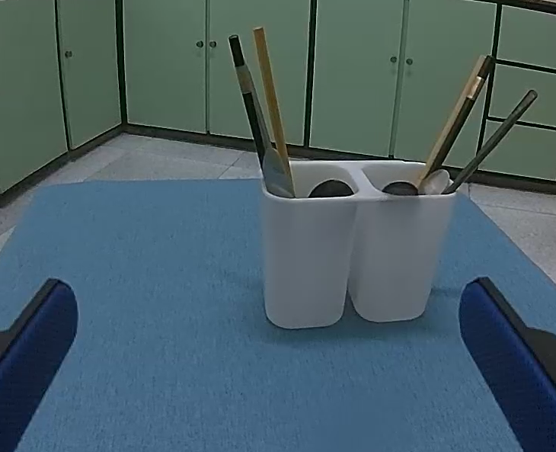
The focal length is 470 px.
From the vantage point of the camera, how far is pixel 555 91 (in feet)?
4.97

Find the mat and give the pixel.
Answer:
(190, 419)

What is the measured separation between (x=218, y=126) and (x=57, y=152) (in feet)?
2.33

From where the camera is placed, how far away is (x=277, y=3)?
1.68m

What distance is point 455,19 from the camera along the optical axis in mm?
1509

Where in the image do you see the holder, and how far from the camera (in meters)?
(362, 251), 0.347 meters

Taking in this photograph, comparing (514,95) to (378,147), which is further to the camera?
(378,147)

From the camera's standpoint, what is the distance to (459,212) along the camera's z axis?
555mm

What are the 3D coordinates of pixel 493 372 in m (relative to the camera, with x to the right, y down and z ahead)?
(0.048, 0.034, 0.095)

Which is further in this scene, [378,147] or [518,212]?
[378,147]

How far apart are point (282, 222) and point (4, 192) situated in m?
1.63

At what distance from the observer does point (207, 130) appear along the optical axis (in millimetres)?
2055

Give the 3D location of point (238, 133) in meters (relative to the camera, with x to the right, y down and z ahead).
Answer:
(-0.171, -0.402, 2.012)

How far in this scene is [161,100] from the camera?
2.05 metres

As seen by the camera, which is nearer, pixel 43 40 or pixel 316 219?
pixel 316 219

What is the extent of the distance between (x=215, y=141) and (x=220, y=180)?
1.50 m

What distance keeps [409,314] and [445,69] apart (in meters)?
1.48

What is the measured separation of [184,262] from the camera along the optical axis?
17.58 inches

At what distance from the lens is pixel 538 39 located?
144.2cm
